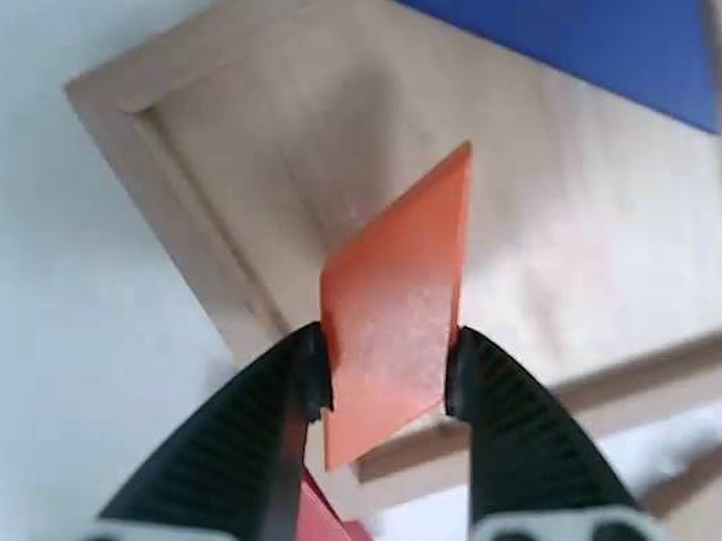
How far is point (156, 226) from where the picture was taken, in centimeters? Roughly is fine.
13 cm

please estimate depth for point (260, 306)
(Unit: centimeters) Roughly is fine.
14 cm

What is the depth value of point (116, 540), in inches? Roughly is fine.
3 in

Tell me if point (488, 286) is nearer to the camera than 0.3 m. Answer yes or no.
yes

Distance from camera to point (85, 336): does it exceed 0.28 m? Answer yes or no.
no

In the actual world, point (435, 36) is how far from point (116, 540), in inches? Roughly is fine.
4 in

